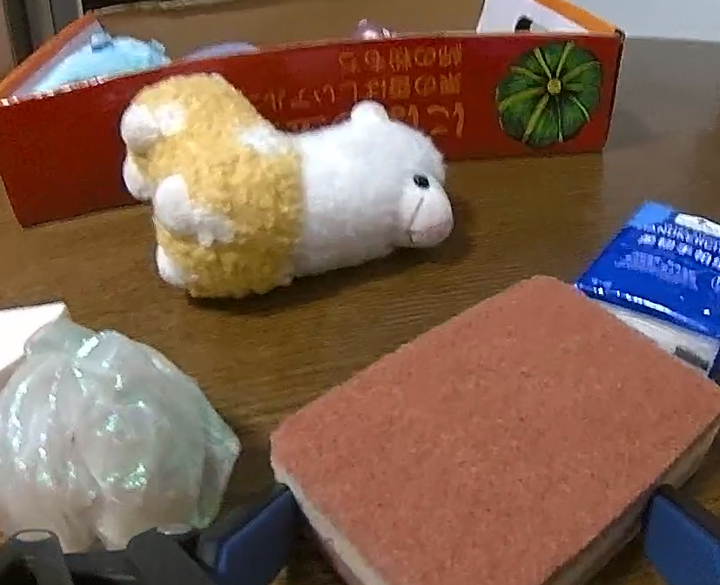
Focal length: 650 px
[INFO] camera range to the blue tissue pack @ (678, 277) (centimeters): 19.6
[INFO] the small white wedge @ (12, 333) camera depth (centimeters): 20.7
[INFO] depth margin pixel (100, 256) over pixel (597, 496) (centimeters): 16.0
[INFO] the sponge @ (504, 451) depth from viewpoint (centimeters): 13.3
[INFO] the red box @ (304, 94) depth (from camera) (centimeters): 29.6
